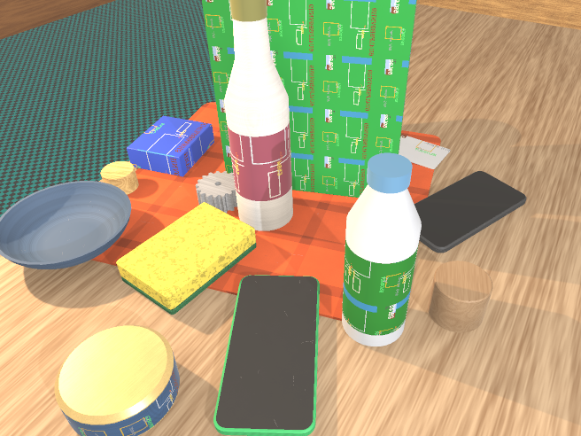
- How far is the box at (171, 145) to the phone at (465, 210)?
- 35.4 cm
- Which is further into the scene, the box at (171, 145) or the cylinder at (460, 296)?
- the box
- Figure out whether the spot at (332, 105) or the spot at (476, 294) is nearer the camera.
- the spot at (476, 294)
- Does the spot at (162, 359) or the sponge at (187, 256) sit farther from the camera?
- the sponge at (187, 256)
- distance from camera to the spot at (77, 72)?
- 253.2 cm
- So is the phone at (465, 210) further from the camera than 30 cm, would you say? Write 1 for yes and 0 for no.
- 1
- 100 cm — is the spot at (21, 234) closer than that to the camera? Write 1 for yes and 0 for no.
- 1
